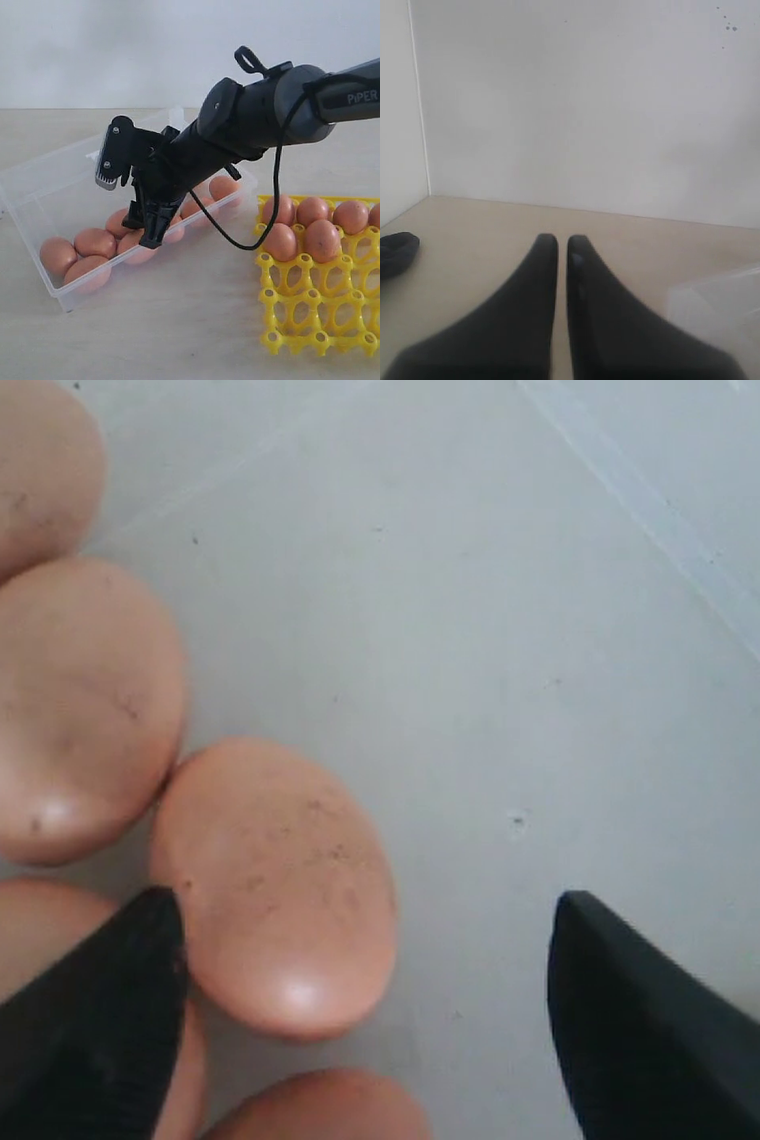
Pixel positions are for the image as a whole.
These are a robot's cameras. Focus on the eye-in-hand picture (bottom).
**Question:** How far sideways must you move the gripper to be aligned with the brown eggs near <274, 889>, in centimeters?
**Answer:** 1.5 cm to the left

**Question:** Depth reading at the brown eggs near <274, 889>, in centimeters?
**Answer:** 12.4 cm

